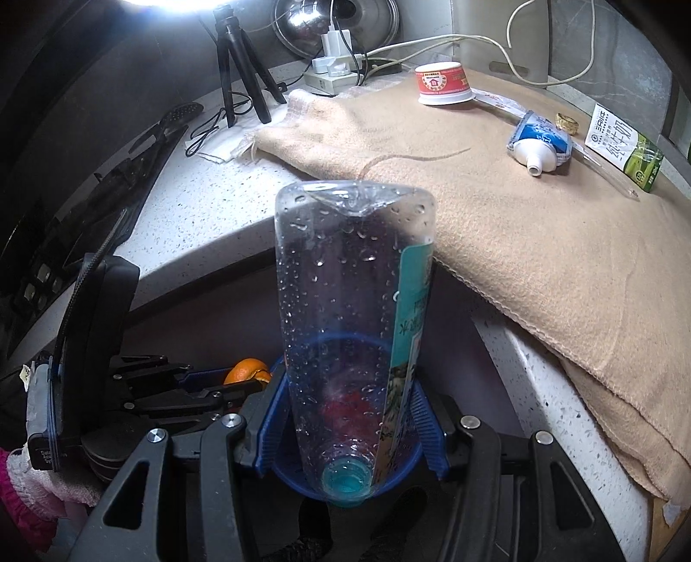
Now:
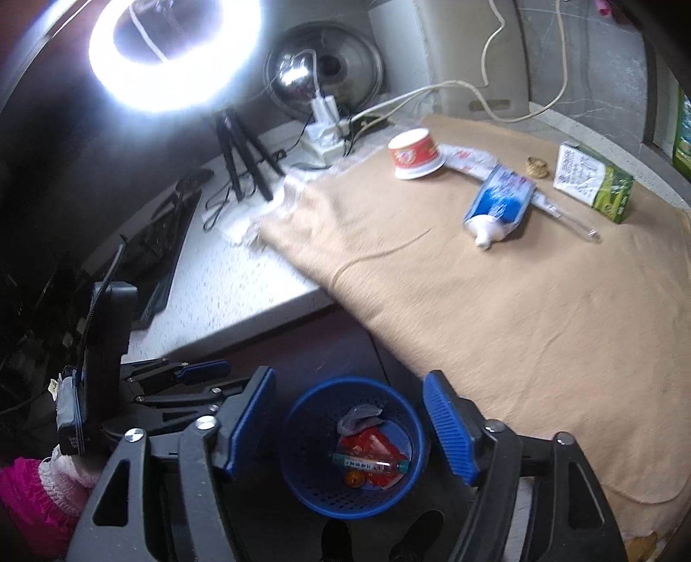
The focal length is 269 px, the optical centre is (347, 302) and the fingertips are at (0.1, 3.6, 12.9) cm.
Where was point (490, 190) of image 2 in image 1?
[530, 125]
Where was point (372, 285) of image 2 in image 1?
[419, 180]
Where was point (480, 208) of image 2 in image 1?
[525, 136]
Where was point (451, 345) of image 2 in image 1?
[538, 259]
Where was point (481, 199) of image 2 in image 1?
[523, 130]
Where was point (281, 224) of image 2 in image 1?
[284, 128]
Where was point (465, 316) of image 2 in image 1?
[539, 232]
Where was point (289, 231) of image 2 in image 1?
[294, 134]
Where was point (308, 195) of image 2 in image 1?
[318, 107]
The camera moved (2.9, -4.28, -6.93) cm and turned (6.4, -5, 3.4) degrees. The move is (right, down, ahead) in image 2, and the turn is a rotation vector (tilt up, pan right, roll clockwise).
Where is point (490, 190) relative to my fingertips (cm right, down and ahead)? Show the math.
Same point in image 1: (530, 125)
Lens distortion: too large to triangulate
Depth by eye ≈ 24.4 cm
Right of the camera ≈ 15.6 cm
Down from the camera ≈ -12.2 cm
Offset = (right, down, depth) - fingertips = (15.6, -12.2, 24.4) - (0.1, 3.6, 12.9) = (15.5, -15.8, 11.5) cm
Is that point where the fingertips would close? no
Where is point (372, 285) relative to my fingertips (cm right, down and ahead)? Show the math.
Same point in image 1: (419, 180)
Lens distortion: too large to triangulate
Depth by eye ≈ 20.7 cm
Right of the camera = (x - centre x) * depth / focal length = (372 - 347) * 20.7 / 269 = 1.9 cm
Down from the camera = (y - centre y) * depth / focal length = (285 - 302) * 20.7 / 269 = -1.3 cm
Offset = (right, down, depth) - fingertips = (1.9, -1.3, 20.7) - (0.1, 3.6, 12.9) = (1.8, -4.9, 7.8) cm
Is that point where the fingertips would close? no
